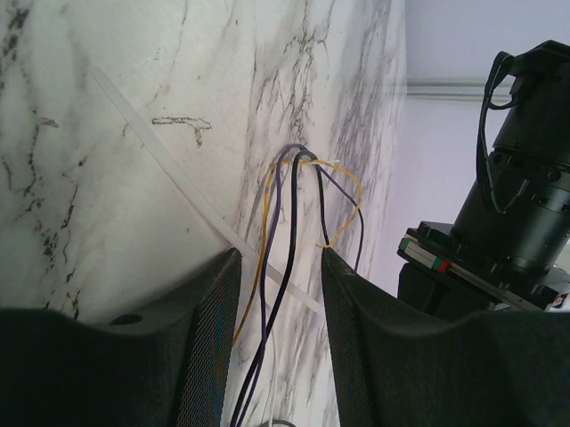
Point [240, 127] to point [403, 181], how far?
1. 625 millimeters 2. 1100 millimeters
1.
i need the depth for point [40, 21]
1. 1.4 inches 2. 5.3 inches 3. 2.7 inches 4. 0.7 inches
3.
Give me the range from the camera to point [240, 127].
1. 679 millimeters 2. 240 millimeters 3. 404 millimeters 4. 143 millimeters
4.
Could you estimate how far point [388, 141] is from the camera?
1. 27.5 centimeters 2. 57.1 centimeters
2.
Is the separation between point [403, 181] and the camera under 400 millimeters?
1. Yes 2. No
2.
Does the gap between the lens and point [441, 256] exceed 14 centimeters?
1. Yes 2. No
1.
